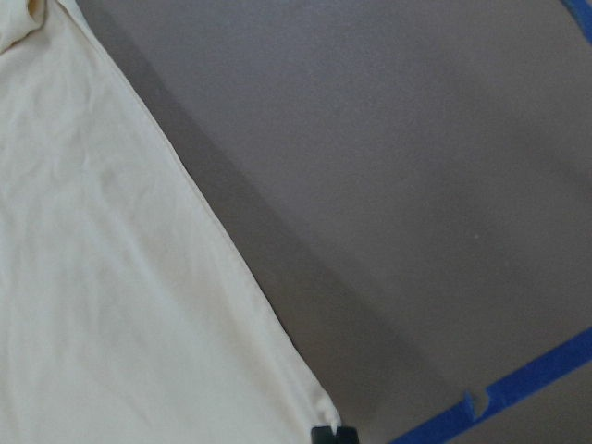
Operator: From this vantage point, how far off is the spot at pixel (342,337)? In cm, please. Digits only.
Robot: 18.7
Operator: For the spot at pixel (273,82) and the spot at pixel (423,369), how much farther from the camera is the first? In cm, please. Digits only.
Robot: 3.2
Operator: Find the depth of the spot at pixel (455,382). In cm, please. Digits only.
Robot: 17.4
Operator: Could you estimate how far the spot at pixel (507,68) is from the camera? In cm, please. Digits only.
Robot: 18.4
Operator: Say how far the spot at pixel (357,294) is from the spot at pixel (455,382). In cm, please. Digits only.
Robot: 5.2
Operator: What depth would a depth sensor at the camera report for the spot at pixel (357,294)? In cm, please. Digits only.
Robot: 18.8
